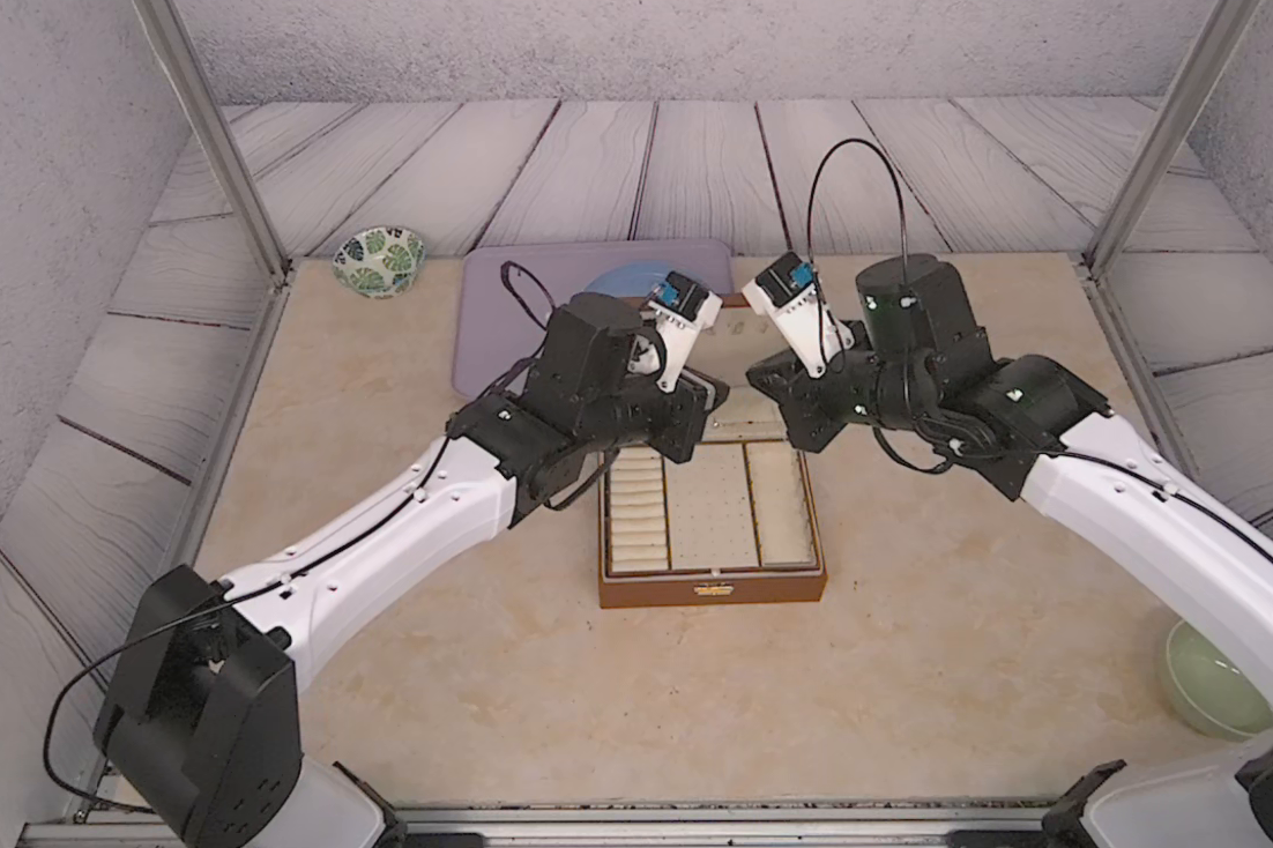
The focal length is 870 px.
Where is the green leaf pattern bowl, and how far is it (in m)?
(378, 260), 1.218 m
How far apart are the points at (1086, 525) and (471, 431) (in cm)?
38.5
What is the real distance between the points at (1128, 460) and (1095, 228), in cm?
84.9
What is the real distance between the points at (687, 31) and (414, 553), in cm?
70.9
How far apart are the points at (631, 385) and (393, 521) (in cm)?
21.9
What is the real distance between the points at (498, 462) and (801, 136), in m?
0.704
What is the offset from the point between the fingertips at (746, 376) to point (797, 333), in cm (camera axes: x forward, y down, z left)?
-9.6, -3.9, -2.7
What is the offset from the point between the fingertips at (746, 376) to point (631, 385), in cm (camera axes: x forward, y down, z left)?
-9.7, 0.1, 10.0
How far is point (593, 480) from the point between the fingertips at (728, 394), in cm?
15.4
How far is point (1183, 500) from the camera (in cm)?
48.0
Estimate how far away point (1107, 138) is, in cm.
112.1
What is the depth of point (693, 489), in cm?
93.1
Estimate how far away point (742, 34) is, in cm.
101.1
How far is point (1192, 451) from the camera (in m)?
1.080
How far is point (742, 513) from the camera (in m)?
0.911
